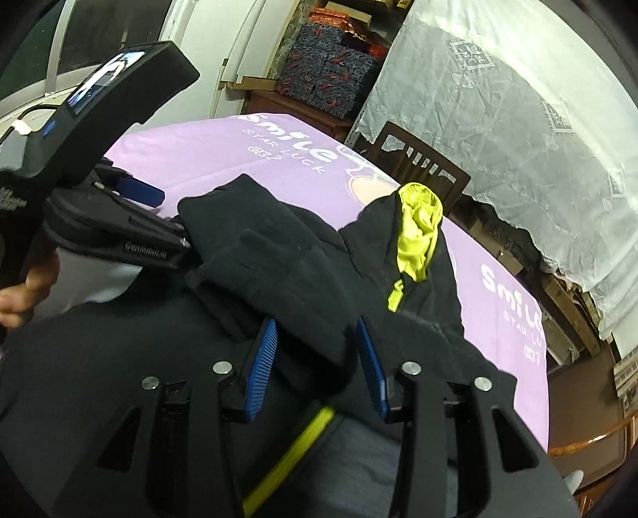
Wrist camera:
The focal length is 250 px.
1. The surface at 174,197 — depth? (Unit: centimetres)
23.7 centimetres
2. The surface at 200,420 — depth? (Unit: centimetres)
5.0 centimetres
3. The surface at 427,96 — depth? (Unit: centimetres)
73.3 centimetres
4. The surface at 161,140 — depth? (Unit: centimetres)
30.9 centimetres
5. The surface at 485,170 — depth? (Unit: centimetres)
76.9 centimetres
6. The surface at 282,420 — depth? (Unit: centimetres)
13.2 centimetres
